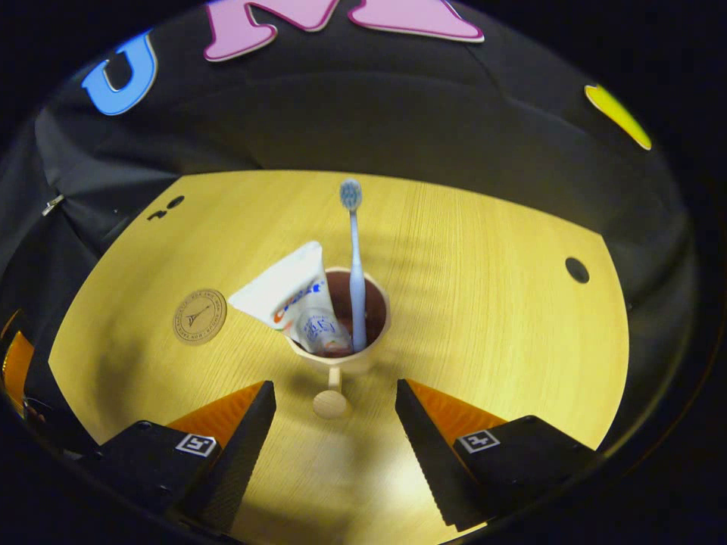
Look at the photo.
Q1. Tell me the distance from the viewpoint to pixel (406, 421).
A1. 0.113 m.

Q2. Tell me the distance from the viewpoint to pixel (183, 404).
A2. 0.183 m.

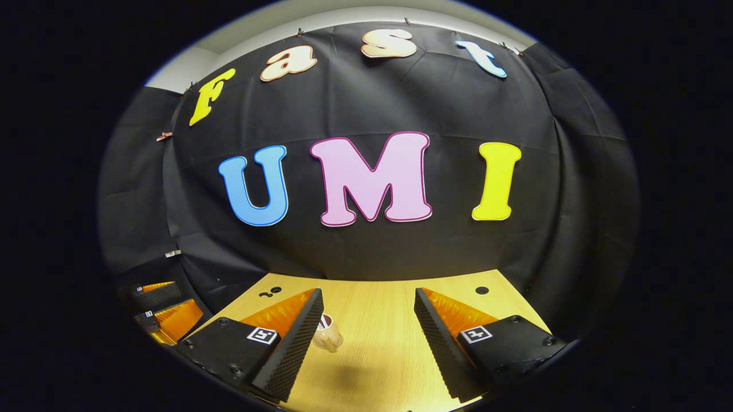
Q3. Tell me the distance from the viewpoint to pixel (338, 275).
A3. 0.710 m.

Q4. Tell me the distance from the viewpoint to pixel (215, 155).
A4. 0.515 m.

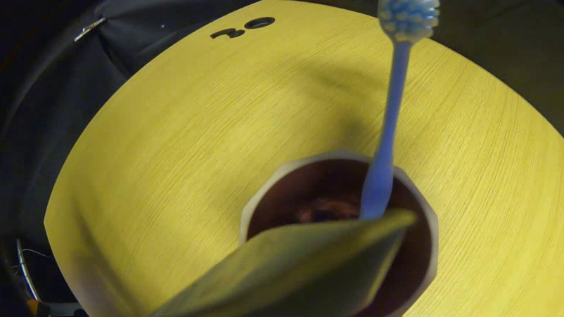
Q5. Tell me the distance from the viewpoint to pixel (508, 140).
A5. 0.168 m.

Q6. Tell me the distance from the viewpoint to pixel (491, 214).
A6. 0.142 m.

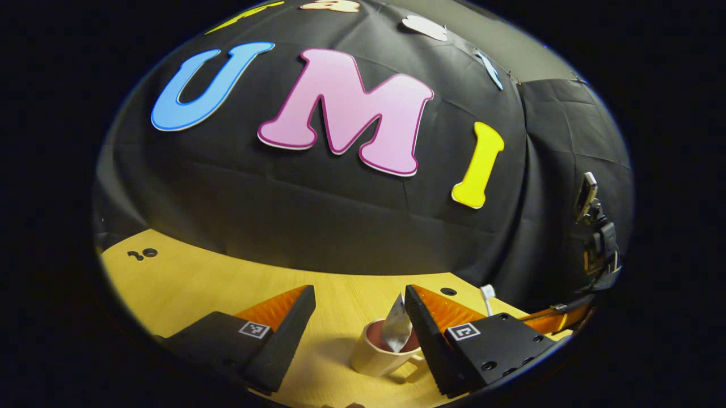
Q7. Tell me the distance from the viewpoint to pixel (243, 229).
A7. 0.341 m.

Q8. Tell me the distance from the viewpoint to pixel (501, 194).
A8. 0.535 m.

